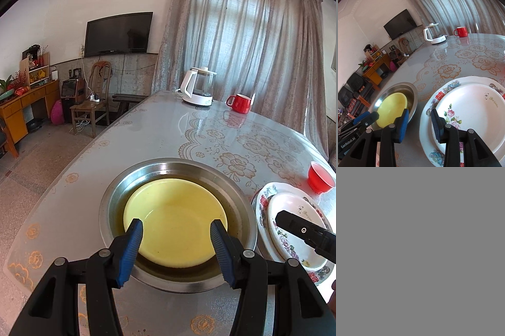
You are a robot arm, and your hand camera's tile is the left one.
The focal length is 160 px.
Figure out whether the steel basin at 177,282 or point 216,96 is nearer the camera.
The steel basin at 177,282 sits closer.

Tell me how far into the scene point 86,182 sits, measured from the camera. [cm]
Close to 24.5 cm.

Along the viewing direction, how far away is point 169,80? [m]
Looks like 1.710 m.

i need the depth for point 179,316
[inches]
4.4 in or so.

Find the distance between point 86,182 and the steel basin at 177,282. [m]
Just about 0.215 m.

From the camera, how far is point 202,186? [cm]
Somewhere near 21.8 cm.

